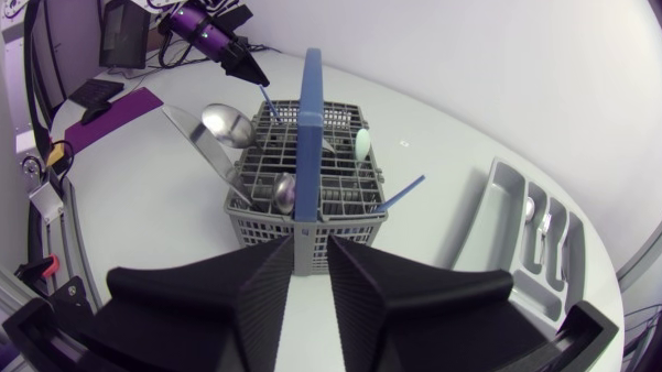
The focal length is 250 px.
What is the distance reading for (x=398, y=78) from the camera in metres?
0.726

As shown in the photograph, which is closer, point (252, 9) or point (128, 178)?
point (128, 178)

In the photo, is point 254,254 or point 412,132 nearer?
point 254,254

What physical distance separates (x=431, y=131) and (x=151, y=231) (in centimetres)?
62.7

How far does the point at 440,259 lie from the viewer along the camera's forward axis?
13.02 inches

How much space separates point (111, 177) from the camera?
0.362m

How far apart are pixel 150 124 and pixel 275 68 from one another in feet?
1.547

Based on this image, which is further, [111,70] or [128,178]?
[111,70]

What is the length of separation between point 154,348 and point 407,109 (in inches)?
27.95

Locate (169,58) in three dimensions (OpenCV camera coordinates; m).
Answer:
(-0.771, -0.609, 0.903)

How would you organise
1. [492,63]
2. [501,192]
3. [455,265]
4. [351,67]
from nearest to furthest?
[455,265], [501,192], [492,63], [351,67]

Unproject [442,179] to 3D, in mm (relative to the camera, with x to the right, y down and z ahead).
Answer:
(218, -10, 456)

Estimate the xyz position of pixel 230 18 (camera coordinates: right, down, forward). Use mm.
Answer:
(-149, -256, 297)

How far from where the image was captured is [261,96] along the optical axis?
0.628 meters

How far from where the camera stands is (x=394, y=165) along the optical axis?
0.470 m

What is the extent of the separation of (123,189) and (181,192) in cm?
13.3

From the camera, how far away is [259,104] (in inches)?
23.43

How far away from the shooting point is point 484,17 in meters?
0.454

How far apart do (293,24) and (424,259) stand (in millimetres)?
938

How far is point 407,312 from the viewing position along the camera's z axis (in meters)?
0.040

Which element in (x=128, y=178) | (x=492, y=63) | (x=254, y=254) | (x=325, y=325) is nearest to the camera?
(x=254, y=254)

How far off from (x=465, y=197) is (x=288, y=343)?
388 millimetres

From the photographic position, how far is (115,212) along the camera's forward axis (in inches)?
12.17
